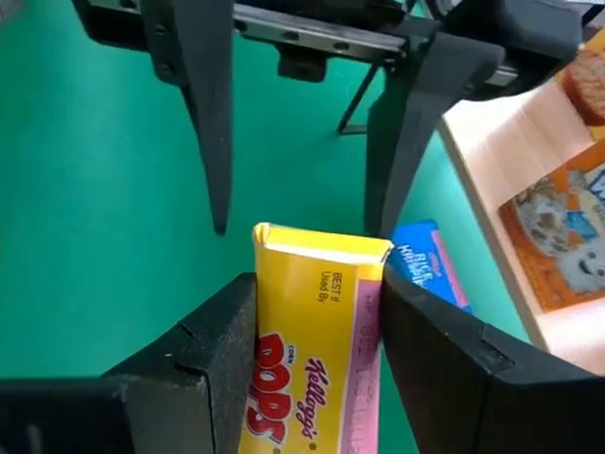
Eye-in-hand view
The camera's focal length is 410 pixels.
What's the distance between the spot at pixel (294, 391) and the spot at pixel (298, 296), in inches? Roughly 1.0 inches in a straight line.
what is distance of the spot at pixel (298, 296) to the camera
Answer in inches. That's 3.8 inches.
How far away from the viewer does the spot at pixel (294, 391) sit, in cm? About 10.1 centimetres from the camera.
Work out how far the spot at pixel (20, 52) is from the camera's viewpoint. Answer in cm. It's 39.4 centimetres away.
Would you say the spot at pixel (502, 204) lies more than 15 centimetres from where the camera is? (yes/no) yes
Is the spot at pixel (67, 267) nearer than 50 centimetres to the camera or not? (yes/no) yes
